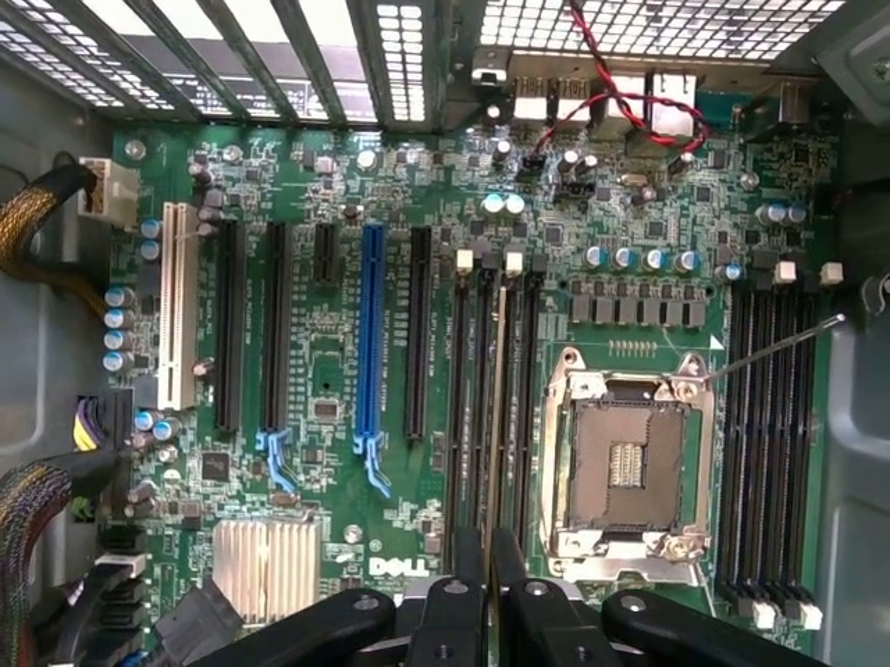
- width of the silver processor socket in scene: 3 inches
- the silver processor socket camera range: 10 inches
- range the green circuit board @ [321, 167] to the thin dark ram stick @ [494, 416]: 5 inches
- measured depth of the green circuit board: 9 inches
